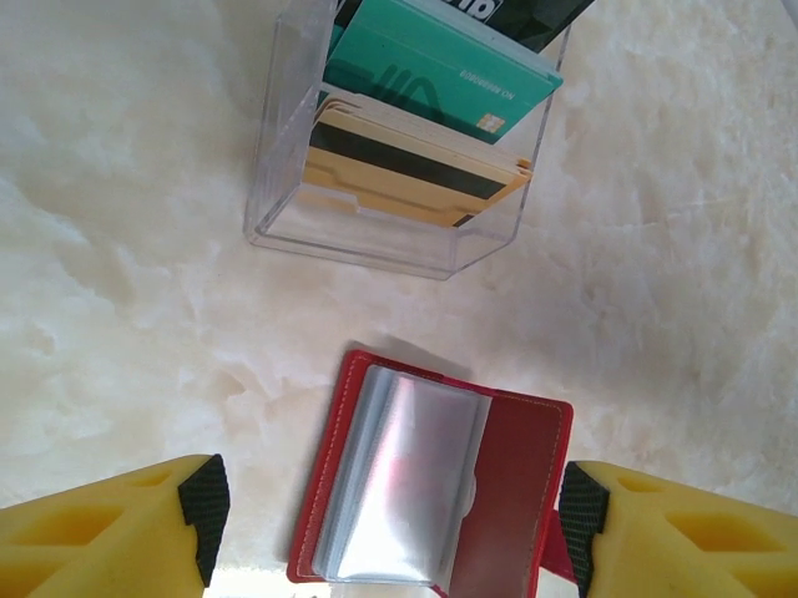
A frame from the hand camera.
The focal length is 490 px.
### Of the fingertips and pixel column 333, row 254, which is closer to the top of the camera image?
Pixel column 333, row 254.

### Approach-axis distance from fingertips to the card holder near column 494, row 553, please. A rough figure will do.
7 centimetres.

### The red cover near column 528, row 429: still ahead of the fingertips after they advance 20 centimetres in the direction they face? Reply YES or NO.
NO.

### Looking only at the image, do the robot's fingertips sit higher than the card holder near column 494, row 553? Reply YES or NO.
YES.

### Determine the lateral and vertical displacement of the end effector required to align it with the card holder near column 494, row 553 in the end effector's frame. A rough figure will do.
Right by 4 centimetres, down by 12 centimetres.

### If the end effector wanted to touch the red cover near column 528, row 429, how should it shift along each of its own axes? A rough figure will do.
Right by 6 centimetres, down by 7 centimetres, forward by 10 centimetres.

